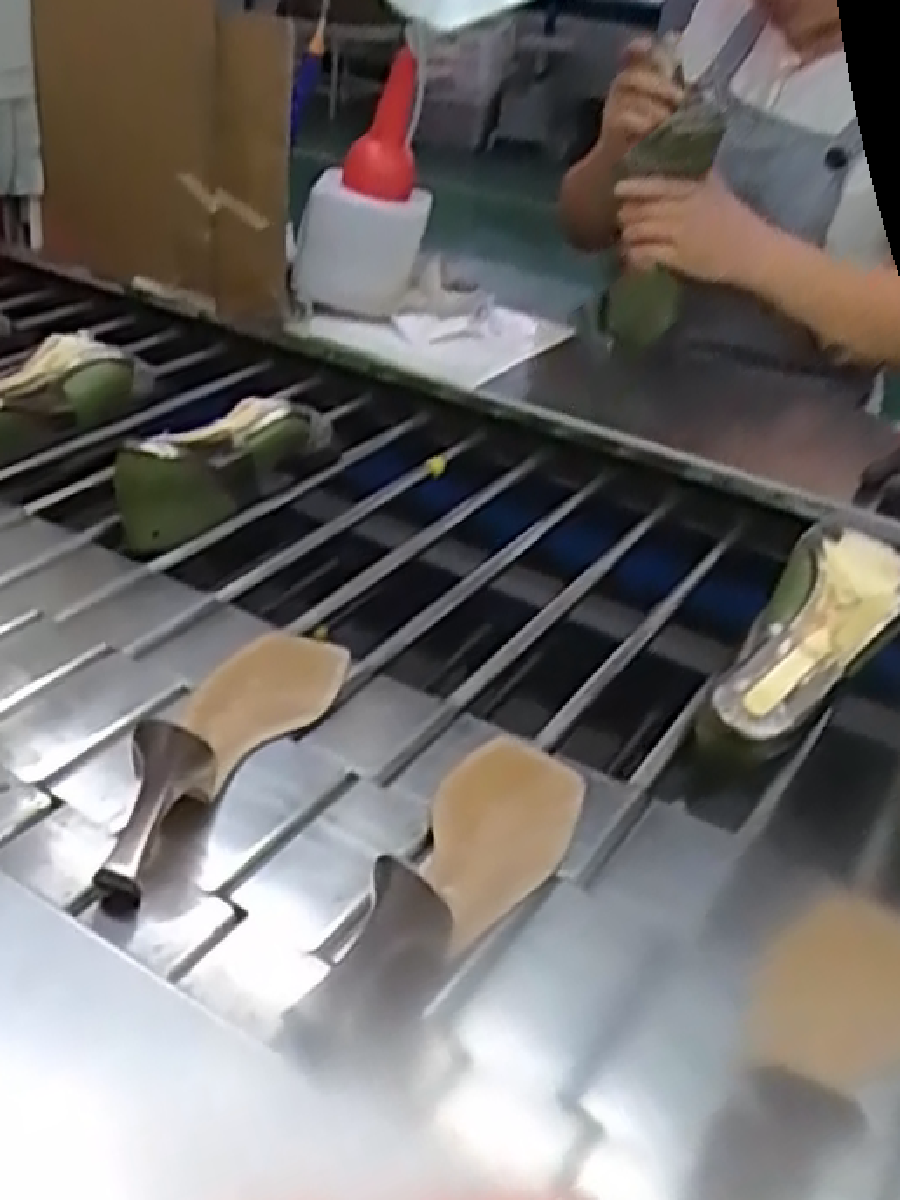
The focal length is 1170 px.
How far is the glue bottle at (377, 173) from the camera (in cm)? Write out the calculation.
Endpoints: (409, 47), (328, 308)
Physical span ≈ 29.2 cm
Apparent span = sqrt((409 - 328)^2 + (308 - 47)^2) = 273 px
Distance = focal length * physical span / apparent span = 1170 * 29.2 / 273 = 125.1 cm
